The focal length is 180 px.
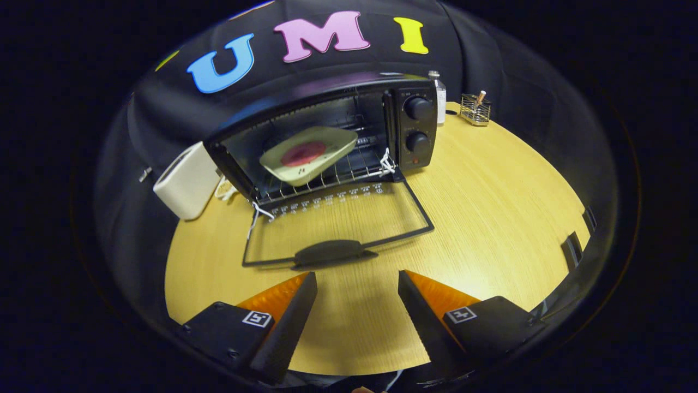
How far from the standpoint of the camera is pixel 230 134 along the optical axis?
0.179 metres

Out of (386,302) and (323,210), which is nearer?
(386,302)

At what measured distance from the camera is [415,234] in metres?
0.193

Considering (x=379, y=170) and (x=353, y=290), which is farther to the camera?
(x=379, y=170)

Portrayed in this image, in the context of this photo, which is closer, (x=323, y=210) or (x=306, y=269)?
(x=306, y=269)

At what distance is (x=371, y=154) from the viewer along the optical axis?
33.1cm

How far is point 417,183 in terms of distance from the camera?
1.017 ft

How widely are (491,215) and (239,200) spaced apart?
526 millimetres

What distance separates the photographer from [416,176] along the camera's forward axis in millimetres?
323

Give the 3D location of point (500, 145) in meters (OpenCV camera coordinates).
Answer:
(0.405, -0.185, 0.343)

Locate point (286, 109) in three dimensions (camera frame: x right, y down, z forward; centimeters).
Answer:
(-8.0, -12.7, 17.3)

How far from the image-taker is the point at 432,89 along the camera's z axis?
0.177 meters

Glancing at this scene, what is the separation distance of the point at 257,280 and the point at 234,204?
236 mm

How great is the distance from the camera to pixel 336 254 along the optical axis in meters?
0.211

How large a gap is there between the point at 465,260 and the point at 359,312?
159mm

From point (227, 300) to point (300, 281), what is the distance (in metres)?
0.235

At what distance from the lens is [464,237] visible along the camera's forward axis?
0.720ft

